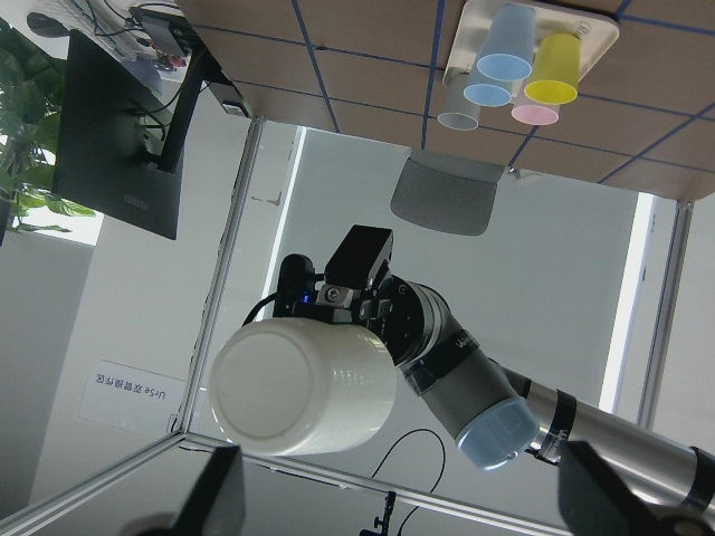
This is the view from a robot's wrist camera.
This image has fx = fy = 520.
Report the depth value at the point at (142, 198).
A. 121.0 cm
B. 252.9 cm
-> A
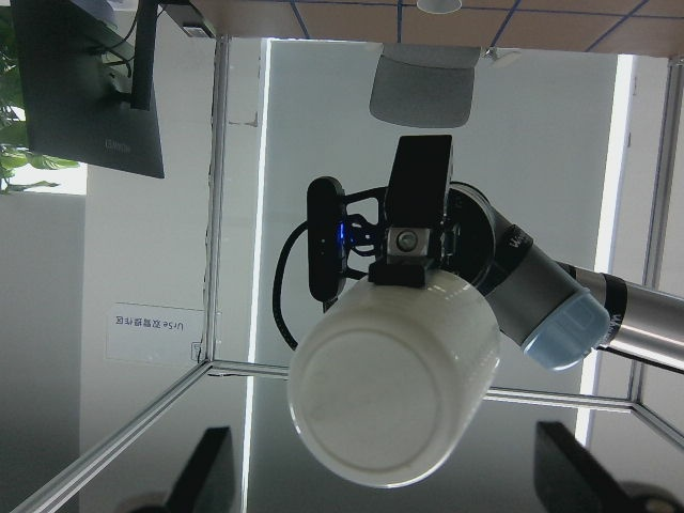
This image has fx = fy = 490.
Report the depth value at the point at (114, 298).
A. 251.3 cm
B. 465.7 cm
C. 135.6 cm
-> A
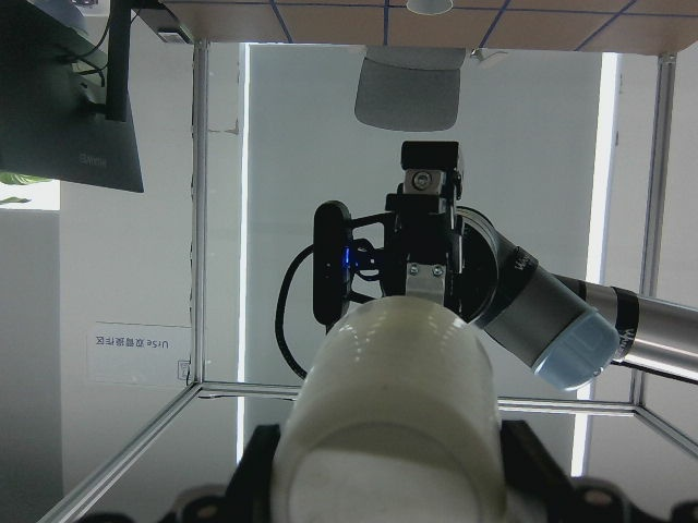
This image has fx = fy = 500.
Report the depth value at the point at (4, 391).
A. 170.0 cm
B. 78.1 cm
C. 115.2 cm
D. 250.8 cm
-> D
